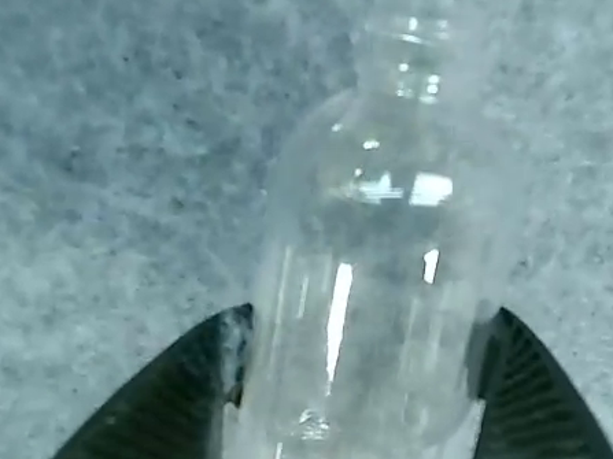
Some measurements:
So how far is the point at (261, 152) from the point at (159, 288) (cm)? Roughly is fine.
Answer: approximately 4 centimeters
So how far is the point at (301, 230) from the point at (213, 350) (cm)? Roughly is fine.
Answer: approximately 3 centimeters
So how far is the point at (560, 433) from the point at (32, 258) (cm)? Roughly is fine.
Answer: approximately 11 centimeters
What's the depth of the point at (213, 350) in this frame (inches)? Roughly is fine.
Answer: approximately 4 inches
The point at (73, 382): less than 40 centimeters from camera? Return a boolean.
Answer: true
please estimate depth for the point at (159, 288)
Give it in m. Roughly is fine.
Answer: approximately 0.14 meters
